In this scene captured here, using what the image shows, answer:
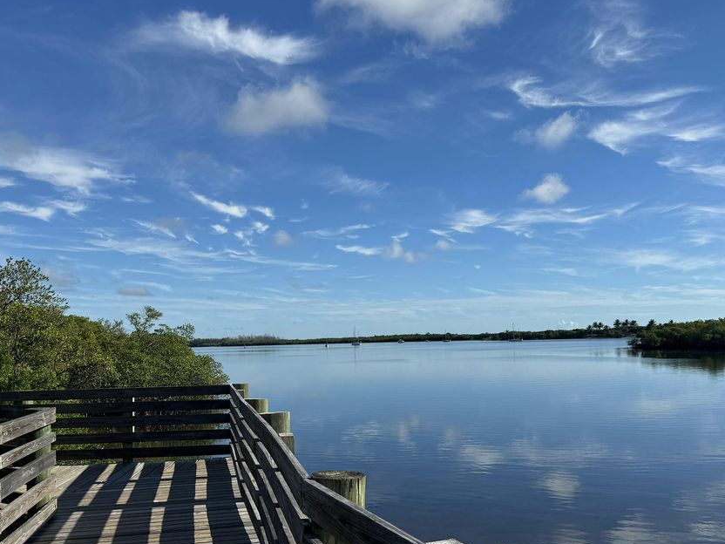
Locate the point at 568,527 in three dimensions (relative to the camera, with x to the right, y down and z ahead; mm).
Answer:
(5689, 7057, 17542)

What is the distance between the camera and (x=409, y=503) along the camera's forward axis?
19.6 meters

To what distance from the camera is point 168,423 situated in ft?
39.6

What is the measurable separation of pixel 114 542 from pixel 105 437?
5806 millimetres

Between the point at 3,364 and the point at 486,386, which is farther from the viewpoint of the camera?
the point at 486,386

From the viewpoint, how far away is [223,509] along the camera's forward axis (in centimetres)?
840

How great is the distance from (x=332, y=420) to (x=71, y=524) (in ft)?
109

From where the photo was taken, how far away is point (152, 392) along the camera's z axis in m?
12.4

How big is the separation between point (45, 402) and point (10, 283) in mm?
14454

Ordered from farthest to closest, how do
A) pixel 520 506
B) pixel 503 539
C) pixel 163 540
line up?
pixel 520 506 → pixel 503 539 → pixel 163 540

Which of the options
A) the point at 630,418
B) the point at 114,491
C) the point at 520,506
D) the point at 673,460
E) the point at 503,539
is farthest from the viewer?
the point at 630,418

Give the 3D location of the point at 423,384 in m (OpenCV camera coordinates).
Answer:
(6.33, 11.92, 67.50)

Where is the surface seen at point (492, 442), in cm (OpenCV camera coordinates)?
(632, 832, 3112)

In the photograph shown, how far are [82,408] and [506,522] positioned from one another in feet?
39.2

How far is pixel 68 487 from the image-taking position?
9990 mm

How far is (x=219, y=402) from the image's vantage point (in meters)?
12.4

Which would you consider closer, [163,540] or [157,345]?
[163,540]

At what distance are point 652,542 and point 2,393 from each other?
51.4ft

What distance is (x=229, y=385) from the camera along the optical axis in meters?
12.2

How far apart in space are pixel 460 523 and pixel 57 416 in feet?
36.1

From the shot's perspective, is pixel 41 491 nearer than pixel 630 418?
Yes

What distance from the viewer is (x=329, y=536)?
11.0ft

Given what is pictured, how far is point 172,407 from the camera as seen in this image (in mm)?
12185
